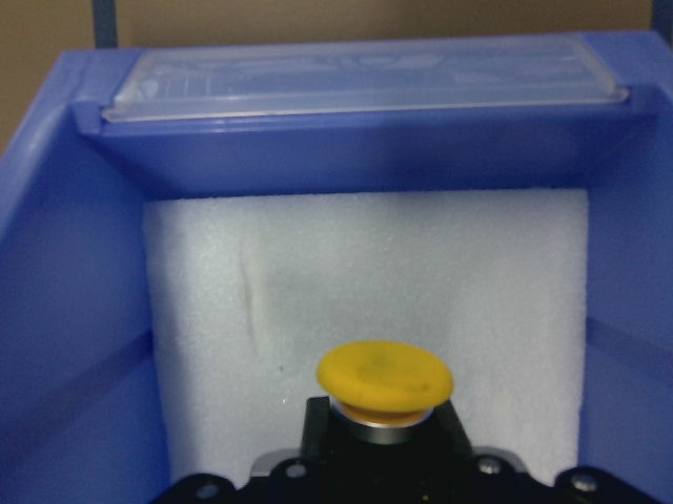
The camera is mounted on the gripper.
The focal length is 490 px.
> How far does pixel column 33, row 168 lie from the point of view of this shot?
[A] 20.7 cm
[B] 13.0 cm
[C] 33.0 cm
[B] 13.0 cm
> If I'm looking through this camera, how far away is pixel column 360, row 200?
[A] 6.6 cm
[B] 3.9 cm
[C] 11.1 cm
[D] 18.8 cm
[D] 18.8 cm
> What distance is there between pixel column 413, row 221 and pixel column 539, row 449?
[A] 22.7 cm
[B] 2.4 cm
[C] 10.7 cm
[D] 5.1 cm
[C] 10.7 cm
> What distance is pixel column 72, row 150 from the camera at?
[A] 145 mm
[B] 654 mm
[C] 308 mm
[A] 145 mm
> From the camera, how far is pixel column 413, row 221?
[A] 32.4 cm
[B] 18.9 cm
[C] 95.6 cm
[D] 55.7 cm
[B] 18.9 cm
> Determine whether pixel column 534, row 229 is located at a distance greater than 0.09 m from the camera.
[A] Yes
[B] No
[A] Yes
